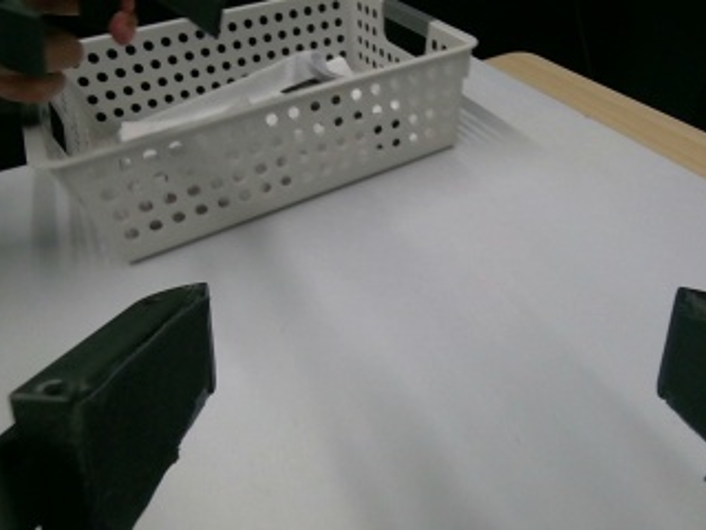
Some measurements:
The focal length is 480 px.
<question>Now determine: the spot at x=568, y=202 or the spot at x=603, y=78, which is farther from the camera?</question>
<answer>Probably the spot at x=603, y=78.</answer>
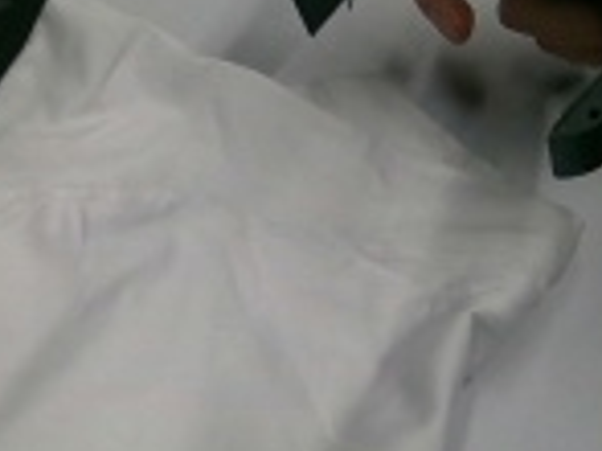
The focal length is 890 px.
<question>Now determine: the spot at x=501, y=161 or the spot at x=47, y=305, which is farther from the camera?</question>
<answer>Probably the spot at x=501, y=161.</answer>
